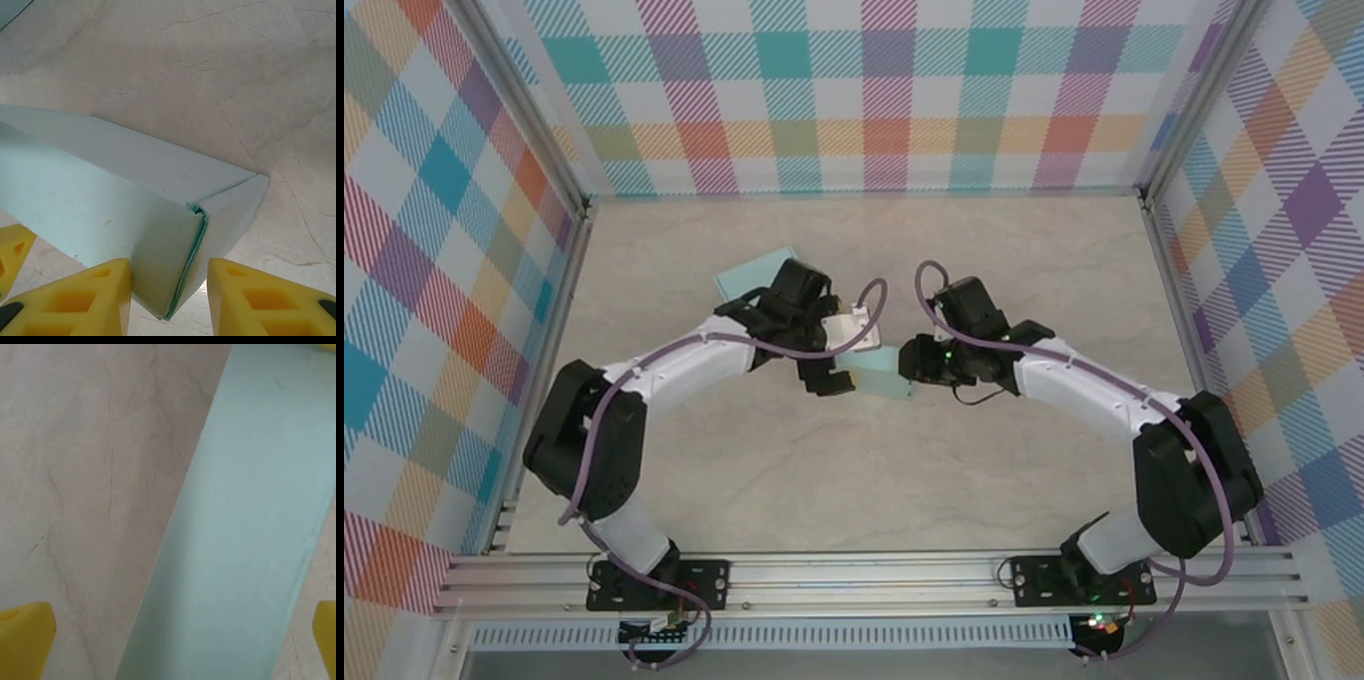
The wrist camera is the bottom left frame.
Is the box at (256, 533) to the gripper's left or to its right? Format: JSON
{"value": "right"}
